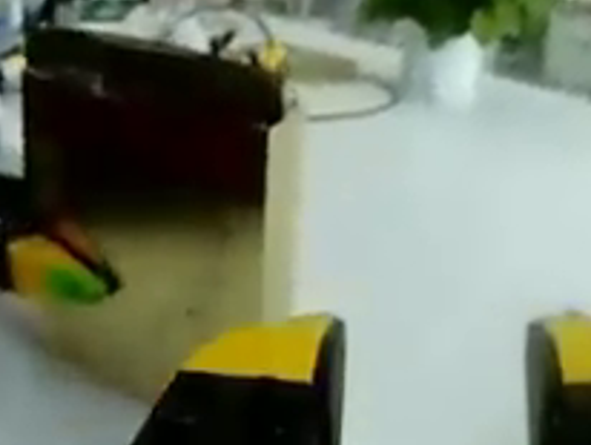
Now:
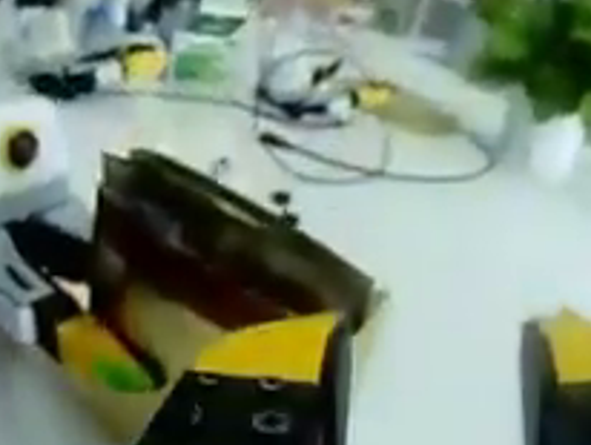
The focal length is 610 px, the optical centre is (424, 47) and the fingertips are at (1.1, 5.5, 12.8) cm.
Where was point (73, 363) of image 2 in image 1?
[25, 283]
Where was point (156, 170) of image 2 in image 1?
[83, 42]
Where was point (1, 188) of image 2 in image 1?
out of view
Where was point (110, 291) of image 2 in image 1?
[53, 213]
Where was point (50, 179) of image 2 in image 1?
out of view
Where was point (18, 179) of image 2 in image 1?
out of view
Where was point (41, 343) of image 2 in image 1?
out of view
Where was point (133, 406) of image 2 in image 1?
[93, 321]
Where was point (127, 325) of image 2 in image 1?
[76, 237]
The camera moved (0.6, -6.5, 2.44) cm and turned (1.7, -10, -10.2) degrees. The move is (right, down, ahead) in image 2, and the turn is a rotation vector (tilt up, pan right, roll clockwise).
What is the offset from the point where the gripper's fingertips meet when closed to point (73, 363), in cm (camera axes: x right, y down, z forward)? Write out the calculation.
In image 1: (25, 283)
Lens distortion: too large to triangulate
Estimated depth ≈ 20.8 cm
Right of the camera ≈ -15.4 cm
Down from the camera ≈ 13.9 cm
From the fingertips = (right, down, depth) − fingertips = (-15.4, 13.9, 20.8) − (1.1, 5.5, 12.8) = (-16.5, 8.4, 8.0) cm
Would the fingertips close on that exact spot? no
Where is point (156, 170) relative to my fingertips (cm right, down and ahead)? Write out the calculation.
In image 1: (83, 42)
Lens distortion: too large to triangulate
Estimated depth ≈ 22.2 cm
Right of the camera ≈ -10.7 cm
Down from the camera ≈ 4.9 cm
From the fingertips = (right, down, depth) − fingertips = (-10.7, 4.9, 22.2) − (1.1, 5.5, 12.8) = (-11.8, -0.6, 9.4) cm
Would the fingertips close on that exact spot? no
